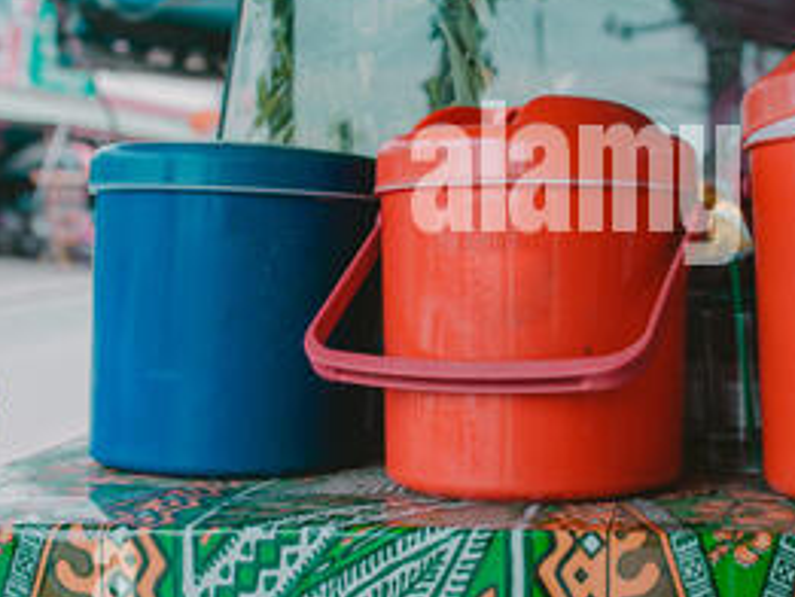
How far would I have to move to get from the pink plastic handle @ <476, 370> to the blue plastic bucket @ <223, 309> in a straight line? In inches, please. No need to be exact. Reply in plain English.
approx 9 inches
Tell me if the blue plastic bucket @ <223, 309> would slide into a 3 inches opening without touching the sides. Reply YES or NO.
NO
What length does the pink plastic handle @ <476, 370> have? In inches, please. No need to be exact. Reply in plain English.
Around 9 inches, longest side.
